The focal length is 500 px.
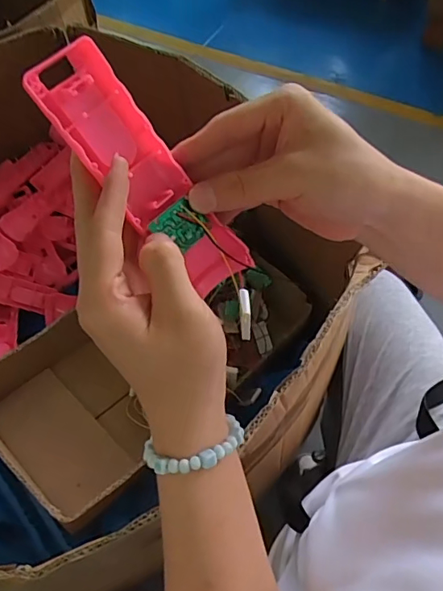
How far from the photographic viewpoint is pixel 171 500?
0.271 meters

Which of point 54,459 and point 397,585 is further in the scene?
point 54,459

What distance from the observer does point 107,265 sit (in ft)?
0.785

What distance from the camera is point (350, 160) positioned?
270 millimetres

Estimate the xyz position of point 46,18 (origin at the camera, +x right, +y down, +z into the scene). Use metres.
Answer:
(-0.288, -0.455, 0.826)

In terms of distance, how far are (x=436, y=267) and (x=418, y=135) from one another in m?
1.619

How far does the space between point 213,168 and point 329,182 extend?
0.071 m

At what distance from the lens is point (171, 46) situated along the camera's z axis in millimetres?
2486

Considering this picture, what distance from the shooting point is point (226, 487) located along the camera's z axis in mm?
280

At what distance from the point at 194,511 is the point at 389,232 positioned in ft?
0.633

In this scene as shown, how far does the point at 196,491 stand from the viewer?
0.874 ft

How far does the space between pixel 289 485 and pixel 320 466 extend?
0.117 metres

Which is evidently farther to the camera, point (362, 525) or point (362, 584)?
point (362, 525)

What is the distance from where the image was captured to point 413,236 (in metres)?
0.298

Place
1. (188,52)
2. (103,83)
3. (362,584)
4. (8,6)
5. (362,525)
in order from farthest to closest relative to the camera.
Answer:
(188,52) → (8,6) → (362,525) → (103,83) → (362,584)

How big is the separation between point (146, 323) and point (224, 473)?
105 mm

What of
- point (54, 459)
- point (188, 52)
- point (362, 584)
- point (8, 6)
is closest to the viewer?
point (362, 584)

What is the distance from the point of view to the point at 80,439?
62.1 centimetres

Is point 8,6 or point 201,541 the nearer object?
point 201,541

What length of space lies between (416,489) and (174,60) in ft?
2.103

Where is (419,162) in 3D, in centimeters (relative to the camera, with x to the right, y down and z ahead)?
(67.5, -45.4, 169.6)

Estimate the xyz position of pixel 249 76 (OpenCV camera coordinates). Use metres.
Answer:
(0.121, -0.955, 2.176)

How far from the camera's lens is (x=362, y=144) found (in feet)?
0.906
